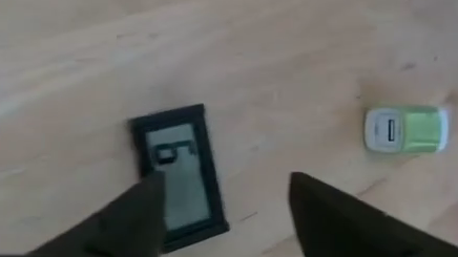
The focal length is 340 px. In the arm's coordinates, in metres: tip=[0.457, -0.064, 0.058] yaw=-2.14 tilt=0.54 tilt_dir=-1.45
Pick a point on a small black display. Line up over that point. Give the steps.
Small black display: at (179, 176)
Going straight down, the gripper lands at: (177, 167)
Error right in the image: about 0.000 m
Error up in the image: about -0.004 m
Image right, in the arm's axes = (cos(yaw), sin(yaw)) = (cos(-2.14), sin(-2.14)) = (-0.539, -0.842)
Image up, in the arm's axes = (-sin(yaw), cos(yaw)) = (0.842, -0.539)
Move = error right * image right + error up * image up = 0.000 * (-0.539, -0.842) + (-0.004) * (0.842, -0.539) = (-0.003, 0.002) m
Goal = tip + move = (0.457, -0.064) + (-0.003, 0.002) = (0.454, -0.062) m
Length of the move = sqrt((-0.003)^2 + 0.002^2) = 0.004 m
Already lined up (within 0.02 m)? 0.004 < 0.02, so yes
